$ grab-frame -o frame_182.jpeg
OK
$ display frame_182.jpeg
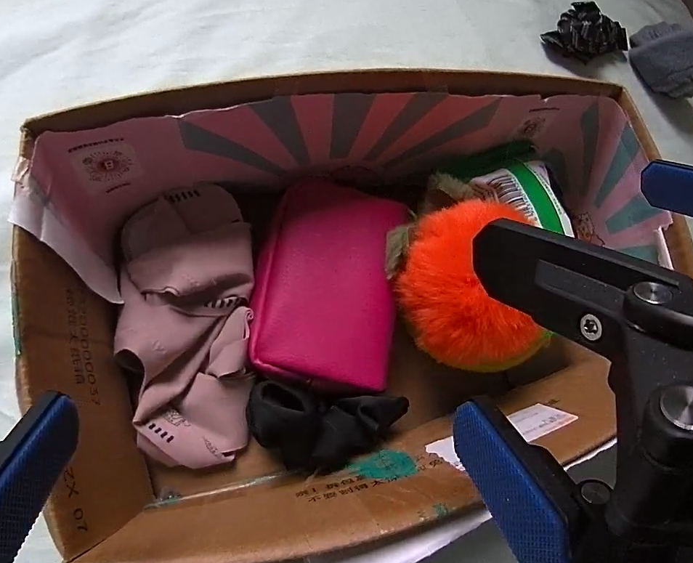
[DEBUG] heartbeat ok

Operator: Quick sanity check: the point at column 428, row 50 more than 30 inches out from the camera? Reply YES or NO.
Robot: NO
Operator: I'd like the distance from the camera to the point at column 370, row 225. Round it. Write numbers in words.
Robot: eight inches
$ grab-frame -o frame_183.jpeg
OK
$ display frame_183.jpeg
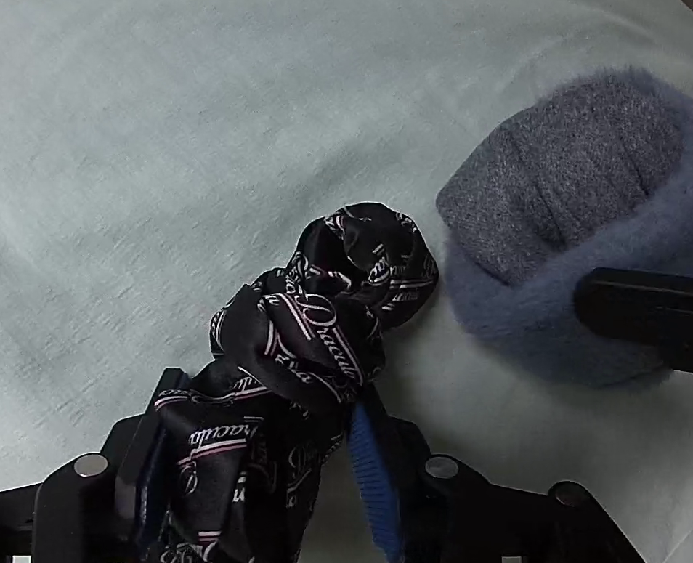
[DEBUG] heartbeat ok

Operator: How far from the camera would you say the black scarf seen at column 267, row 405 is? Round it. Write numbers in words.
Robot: three inches
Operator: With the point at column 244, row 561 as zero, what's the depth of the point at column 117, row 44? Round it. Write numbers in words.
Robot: two inches
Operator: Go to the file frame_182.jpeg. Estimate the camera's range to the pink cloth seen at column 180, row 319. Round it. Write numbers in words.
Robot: eight inches
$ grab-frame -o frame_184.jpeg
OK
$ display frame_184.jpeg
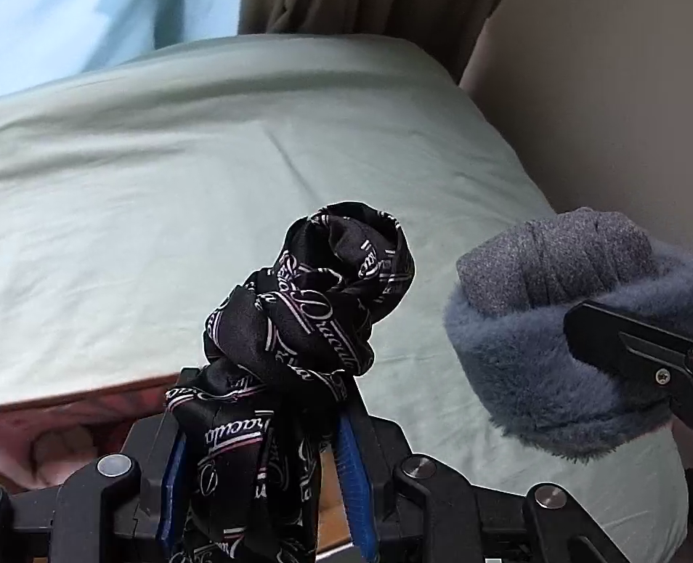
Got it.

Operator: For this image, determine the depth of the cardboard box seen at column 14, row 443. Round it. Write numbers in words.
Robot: eleven inches
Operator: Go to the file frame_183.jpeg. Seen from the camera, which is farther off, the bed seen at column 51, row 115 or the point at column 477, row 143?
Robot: the point at column 477, row 143
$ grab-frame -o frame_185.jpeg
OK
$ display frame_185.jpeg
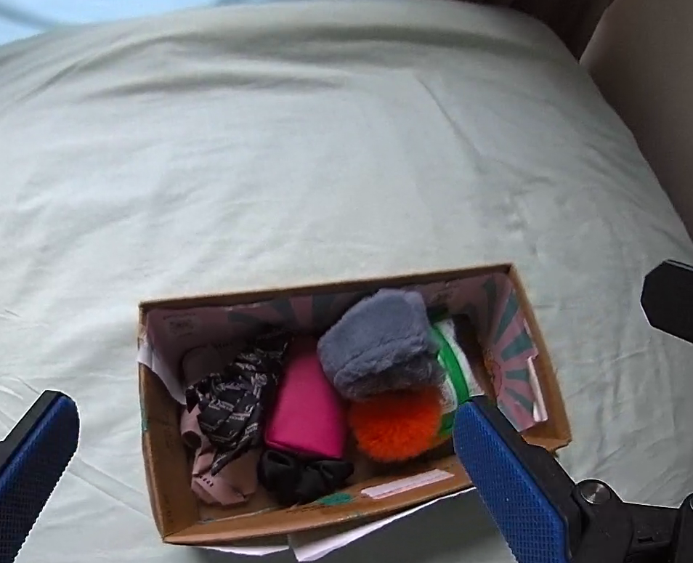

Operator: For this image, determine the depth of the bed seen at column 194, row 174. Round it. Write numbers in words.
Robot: eighteen inches
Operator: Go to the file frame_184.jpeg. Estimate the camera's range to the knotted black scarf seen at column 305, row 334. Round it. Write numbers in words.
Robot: four inches
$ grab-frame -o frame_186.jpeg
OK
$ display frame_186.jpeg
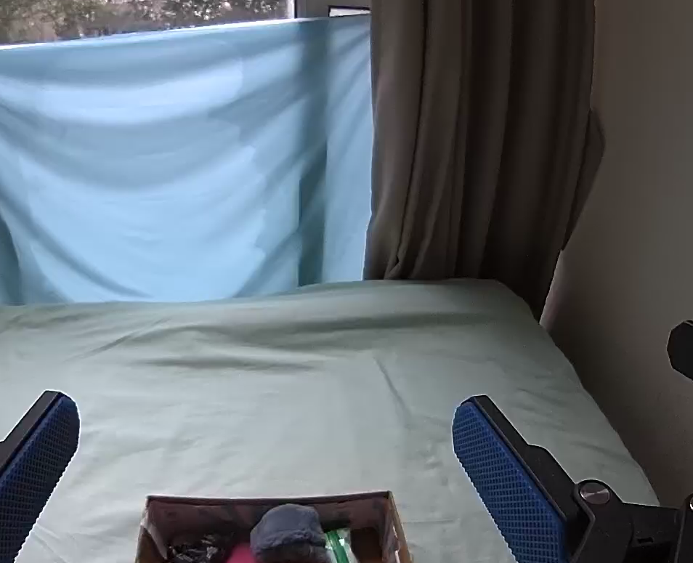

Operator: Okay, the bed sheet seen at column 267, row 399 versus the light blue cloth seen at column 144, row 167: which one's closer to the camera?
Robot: the bed sheet
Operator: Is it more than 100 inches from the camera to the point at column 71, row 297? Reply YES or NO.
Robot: NO
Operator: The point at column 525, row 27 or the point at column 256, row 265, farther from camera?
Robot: the point at column 256, row 265
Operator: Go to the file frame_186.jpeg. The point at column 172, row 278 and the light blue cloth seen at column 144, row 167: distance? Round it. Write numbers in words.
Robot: thirteen inches
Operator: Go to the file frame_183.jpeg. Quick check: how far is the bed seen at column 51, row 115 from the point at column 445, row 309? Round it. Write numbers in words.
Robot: five inches
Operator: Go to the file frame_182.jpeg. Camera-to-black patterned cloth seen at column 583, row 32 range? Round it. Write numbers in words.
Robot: twelve inches
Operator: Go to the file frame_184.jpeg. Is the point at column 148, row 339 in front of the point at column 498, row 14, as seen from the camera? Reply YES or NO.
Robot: YES
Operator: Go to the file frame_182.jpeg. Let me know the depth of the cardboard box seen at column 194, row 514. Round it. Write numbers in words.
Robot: six inches
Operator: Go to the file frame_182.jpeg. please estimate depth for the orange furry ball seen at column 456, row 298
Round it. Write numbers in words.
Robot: seven inches
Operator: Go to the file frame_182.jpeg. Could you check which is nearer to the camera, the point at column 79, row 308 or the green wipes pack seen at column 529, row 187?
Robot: the point at column 79, row 308
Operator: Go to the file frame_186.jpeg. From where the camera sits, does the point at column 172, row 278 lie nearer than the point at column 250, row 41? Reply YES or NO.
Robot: NO
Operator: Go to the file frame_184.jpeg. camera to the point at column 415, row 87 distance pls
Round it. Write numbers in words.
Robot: twenty-eight inches
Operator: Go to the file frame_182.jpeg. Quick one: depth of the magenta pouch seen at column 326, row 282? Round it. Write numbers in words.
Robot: eight inches
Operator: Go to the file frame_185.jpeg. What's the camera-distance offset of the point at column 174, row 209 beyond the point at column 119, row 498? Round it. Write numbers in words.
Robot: five inches
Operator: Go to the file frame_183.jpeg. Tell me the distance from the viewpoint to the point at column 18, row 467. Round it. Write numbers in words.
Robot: four inches
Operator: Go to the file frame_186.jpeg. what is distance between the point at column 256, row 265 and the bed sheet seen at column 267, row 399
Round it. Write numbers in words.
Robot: twenty-one inches
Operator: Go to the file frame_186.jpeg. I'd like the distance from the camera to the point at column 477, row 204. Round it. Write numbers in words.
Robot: forty-one inches
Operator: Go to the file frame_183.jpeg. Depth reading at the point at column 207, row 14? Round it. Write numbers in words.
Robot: five inches
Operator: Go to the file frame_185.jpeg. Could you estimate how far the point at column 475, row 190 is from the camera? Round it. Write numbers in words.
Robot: twenty-one inches
